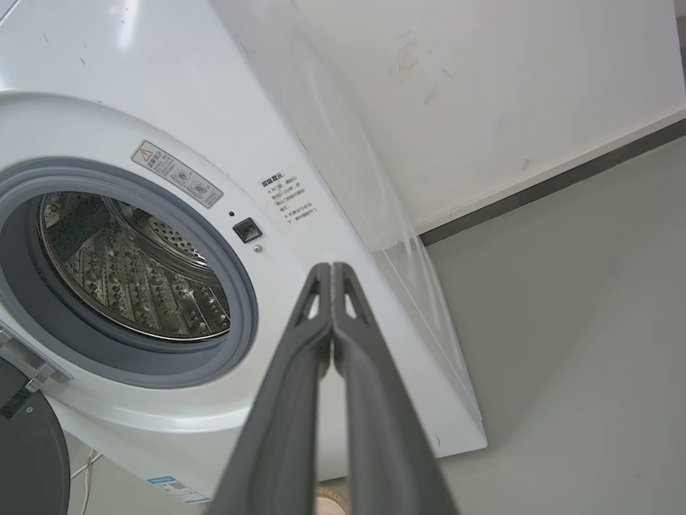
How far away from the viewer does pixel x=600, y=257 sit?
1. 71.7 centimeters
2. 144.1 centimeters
1.
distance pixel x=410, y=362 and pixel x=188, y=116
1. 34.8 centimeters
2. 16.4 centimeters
1.
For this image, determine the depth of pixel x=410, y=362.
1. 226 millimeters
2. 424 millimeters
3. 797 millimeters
2.
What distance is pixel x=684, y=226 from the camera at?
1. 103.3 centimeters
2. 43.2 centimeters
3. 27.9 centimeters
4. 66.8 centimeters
4.
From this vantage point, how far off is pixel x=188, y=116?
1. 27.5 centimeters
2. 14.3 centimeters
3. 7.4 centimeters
1.
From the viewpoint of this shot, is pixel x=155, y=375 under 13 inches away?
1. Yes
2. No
2.
